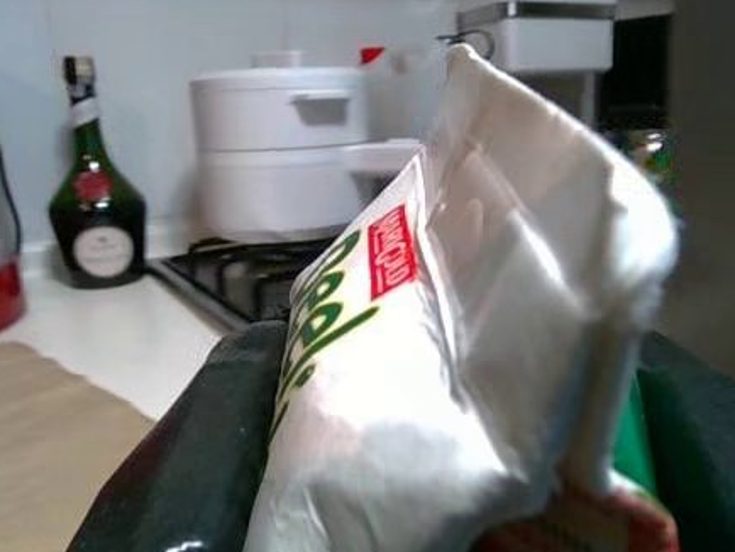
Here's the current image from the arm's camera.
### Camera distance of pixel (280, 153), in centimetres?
Relative to the camera, pixel (280, 153) sits at a depth of 67.2 cm.

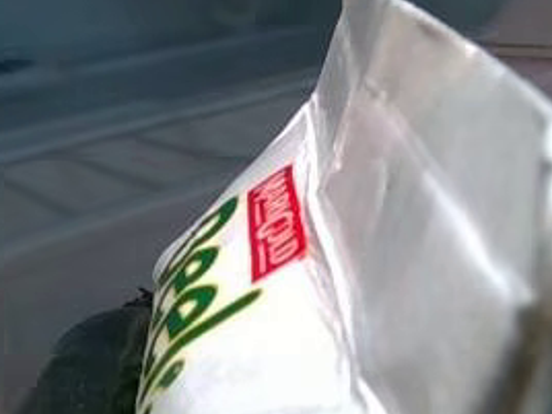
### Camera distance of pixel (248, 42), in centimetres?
Relative to the camera, pixel (248, 42) sits at a depth of 54.8 cm.

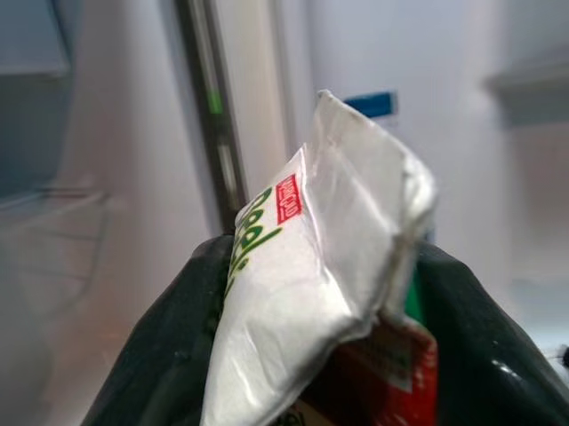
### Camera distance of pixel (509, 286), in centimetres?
Relative to the camera, pixel (509, 286) sits at a depth of 28.9 cm.

